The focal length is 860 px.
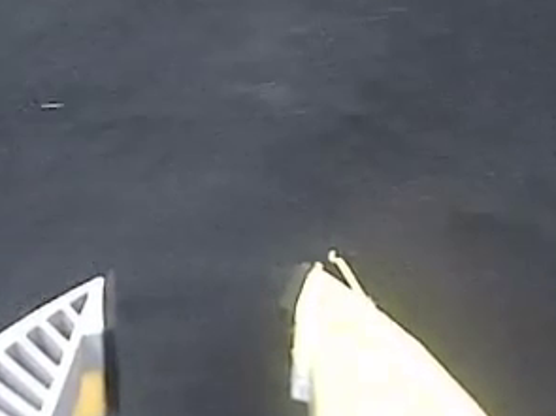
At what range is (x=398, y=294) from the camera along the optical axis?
0.586ft

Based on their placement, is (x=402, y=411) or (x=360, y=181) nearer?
(x=402, y=411)

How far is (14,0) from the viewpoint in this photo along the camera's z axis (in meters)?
0.180

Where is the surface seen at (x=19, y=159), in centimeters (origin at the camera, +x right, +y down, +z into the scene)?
(-5.3, -1.0, 17.1)

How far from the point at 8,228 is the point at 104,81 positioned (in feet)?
0.123

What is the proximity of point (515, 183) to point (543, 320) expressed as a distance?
2.9cm

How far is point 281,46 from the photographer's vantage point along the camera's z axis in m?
0.190

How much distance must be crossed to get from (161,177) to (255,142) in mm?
22

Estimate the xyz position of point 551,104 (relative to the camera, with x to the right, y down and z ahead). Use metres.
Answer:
(0.059, -0.023, 0.198)

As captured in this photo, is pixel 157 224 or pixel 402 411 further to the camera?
pixel 157 224

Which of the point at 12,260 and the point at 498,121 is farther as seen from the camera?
the point at 498,121

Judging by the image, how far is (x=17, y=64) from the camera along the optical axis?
0.579 ft

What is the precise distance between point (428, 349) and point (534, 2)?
85 mm

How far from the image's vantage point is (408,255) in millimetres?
182

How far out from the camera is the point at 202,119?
18.1cm

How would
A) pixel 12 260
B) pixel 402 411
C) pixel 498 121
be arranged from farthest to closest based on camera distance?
pixel 498 121 > pixel 12 260 > pixel 402 411

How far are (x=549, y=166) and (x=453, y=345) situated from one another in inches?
1.80

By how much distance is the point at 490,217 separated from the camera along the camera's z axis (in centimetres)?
18.7

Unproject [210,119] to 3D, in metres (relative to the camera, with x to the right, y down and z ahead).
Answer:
(-0.014, -0.019, 0.181)

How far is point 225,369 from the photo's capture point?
0.167 meters

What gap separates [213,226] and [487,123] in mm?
65

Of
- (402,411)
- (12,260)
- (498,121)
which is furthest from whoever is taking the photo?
(498,121)

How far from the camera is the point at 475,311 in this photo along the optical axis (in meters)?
0.181
